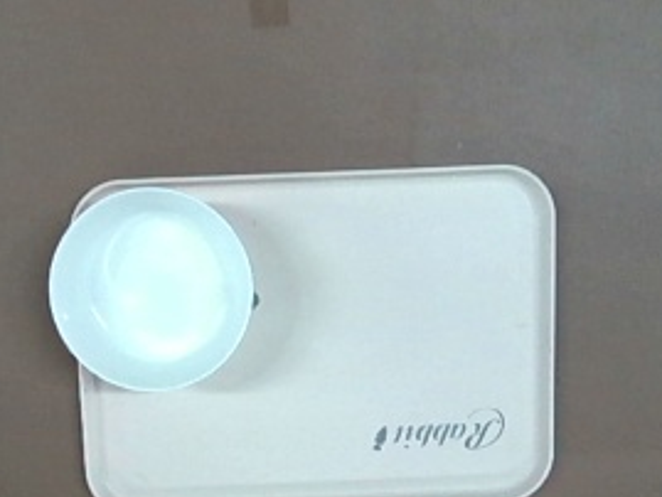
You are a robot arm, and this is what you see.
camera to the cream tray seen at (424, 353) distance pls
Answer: ~24.6 in
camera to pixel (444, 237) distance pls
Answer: ~24.5 in
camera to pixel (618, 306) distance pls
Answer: ~25.1 in
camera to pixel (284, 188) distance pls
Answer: ~24.1 in
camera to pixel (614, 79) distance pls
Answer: ~24.9 in
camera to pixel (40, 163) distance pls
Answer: ~23.4 in
